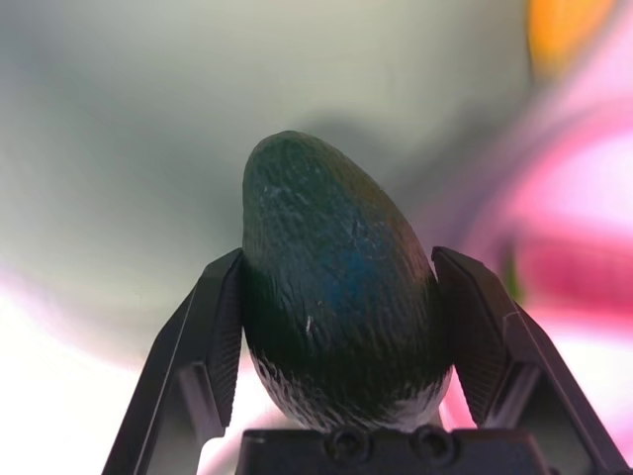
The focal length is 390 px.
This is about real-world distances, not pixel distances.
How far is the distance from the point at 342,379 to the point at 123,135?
11.9cm

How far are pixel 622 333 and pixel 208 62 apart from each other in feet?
0.81

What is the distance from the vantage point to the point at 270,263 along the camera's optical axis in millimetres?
98

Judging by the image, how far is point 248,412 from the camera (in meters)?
0.18

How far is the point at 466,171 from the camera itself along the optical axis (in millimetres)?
174

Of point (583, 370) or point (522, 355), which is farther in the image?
point (583, 370)

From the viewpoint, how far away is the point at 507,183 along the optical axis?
18.0cm

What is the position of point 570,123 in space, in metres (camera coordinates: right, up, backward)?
(0.121, 0.053, -0.179)

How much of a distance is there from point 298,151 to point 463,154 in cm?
9.7

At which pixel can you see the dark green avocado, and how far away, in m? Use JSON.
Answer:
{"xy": [331, 287], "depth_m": 0.089}

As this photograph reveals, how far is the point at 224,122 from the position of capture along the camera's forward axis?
0.492ft

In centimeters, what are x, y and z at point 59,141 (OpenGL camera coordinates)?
(-9.2, 3.5, -14.1)

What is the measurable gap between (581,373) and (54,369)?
25.9 centimetres

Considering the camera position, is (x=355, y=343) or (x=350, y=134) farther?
(x=350, y=134)

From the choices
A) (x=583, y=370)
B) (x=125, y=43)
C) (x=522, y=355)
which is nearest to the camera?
(x=522, y=355)

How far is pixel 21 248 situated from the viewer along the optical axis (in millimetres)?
147

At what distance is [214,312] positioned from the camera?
0.09 m

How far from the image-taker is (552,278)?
189mm
